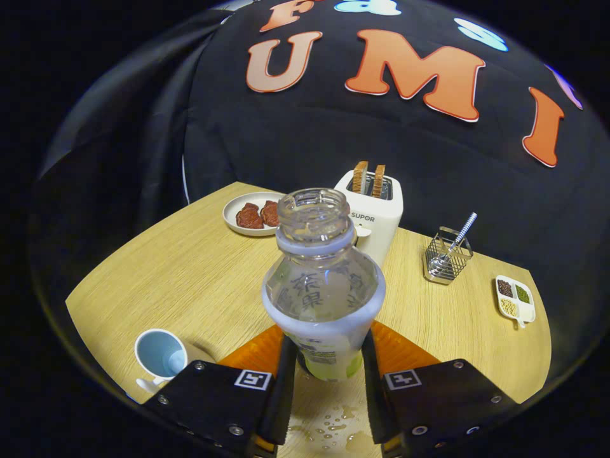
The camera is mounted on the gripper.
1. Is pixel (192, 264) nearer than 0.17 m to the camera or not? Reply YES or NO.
NO
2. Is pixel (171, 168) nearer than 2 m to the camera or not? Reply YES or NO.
YES
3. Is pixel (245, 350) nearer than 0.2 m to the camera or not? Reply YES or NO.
YES
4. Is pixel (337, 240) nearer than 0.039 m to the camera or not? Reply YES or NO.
NO
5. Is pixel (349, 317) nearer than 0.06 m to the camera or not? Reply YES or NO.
NO
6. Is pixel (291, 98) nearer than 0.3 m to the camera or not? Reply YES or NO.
NO
